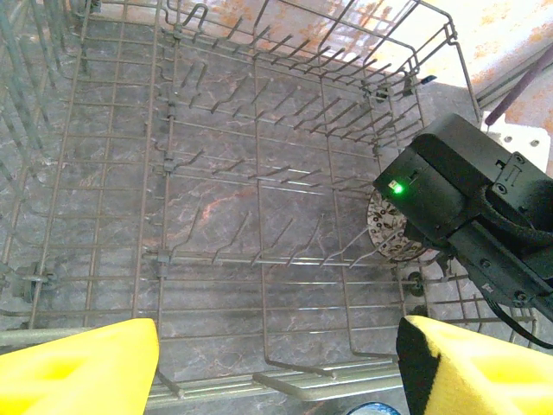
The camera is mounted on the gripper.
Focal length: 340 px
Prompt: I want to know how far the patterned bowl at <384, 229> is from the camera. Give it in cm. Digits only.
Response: 46.4

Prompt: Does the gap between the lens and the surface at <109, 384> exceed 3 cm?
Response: Yes

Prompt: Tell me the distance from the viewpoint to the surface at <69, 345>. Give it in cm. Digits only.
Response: 7.5

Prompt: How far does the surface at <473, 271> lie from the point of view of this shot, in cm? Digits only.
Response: 22.0

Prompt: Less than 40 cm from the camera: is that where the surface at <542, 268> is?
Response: Yes

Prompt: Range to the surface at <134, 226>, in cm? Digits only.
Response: 37.3

